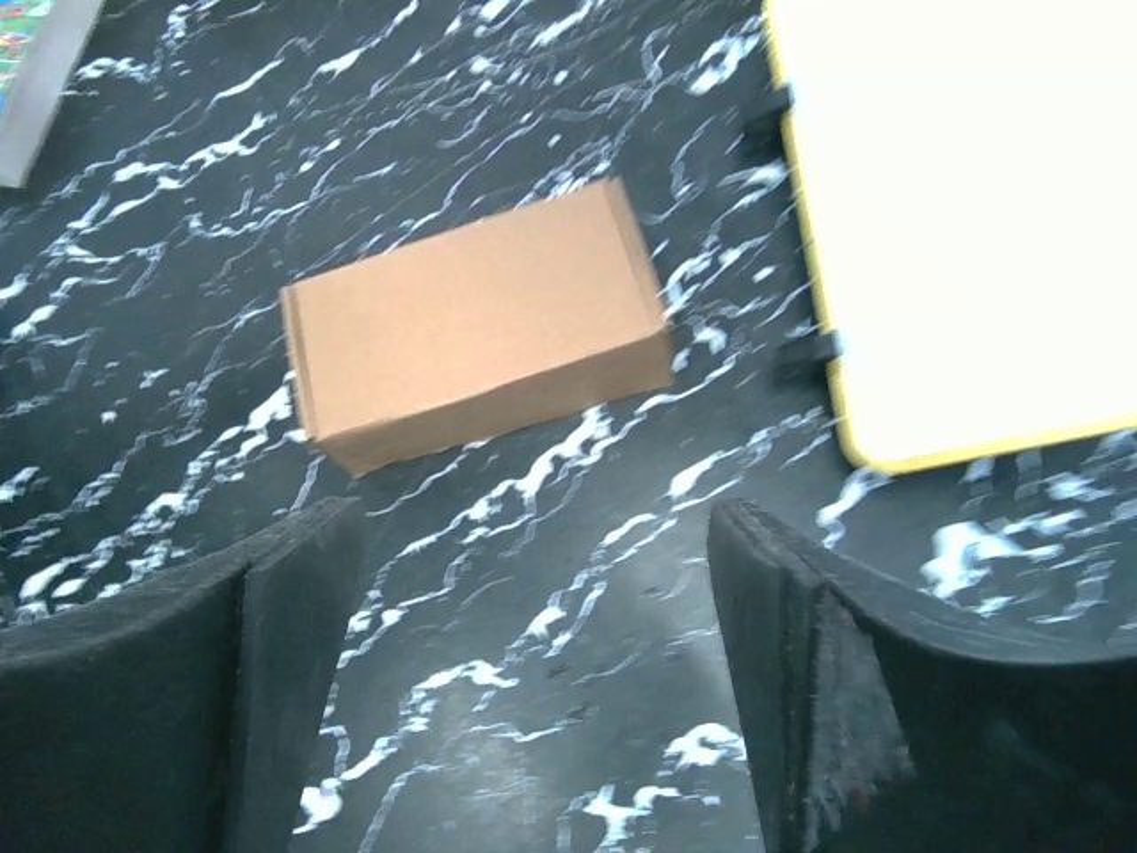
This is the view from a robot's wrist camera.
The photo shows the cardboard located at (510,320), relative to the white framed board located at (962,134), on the left.
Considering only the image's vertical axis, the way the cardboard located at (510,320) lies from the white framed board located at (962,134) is down.
